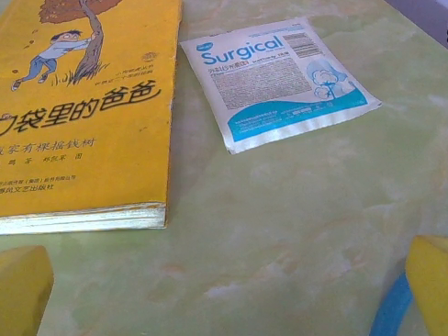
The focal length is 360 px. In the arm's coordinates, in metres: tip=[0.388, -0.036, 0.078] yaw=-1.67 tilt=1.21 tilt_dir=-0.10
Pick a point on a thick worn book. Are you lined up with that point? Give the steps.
Thick worn book: pixel (48, 138)
Where the gripper would land, going straight down: (231, 328)
Offset right in the picture: about -0.094 m
Offset up in the picture: about 0.085 m
Picture right, in the arm's axes = (cos(yaw), sin(yaw)) = (cos(-1.67), sin(-1.67)) = (-0.099, -0.995)
Picture up, in the arm's axes = (-sin(yaw), cos(yaw)) = (0.995, -0.099)
Move = offset right * picture right + offset up * picture up = -0.094 * (-0.099, -0.995) + 0.085 * (0.995, -0.099) = (0.094, 0.085) m
Target = tip + move = (0.388, -0.036) + (0.094, 0.085) = (0.482, 0.049) m
Distance to move = sqrt(0.094^2 + 0.085^2) = 0.127 m
Lined up (within 0.02 m)? 0.127 >= 0.02, so no
